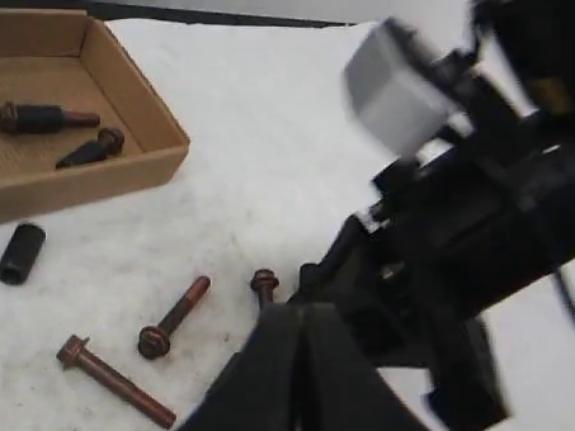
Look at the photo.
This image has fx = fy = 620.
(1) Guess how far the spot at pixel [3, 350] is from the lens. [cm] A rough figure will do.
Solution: 34
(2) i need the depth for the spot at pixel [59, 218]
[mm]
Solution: 407
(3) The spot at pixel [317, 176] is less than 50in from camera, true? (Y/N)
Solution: Y
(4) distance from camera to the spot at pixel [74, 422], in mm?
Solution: 330
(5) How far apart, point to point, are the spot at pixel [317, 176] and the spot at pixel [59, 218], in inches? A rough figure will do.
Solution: 10
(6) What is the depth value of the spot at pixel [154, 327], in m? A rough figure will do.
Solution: 0.37
